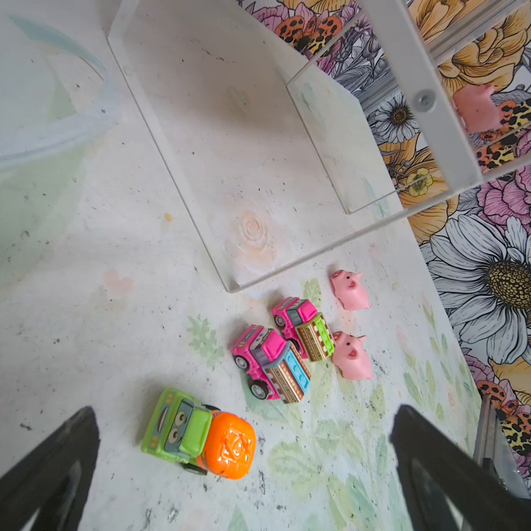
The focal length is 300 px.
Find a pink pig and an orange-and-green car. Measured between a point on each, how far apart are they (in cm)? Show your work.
Pink pig: at (351, 358), depth ≈ 28.1 cm
Orange-and-green car: at (197, 436), depth ≈ 14.1 cm
Offset across the image ≈ 12.2 cm
Depth offset = 28.1 − 14.1 = 14.0 cm
Straight-line distance = √(offset across the image² + depth offset²) = √(12.2² + 14.0²) = 18.6 cm
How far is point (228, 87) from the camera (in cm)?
32.7
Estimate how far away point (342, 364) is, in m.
0.287
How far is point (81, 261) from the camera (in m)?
0.160
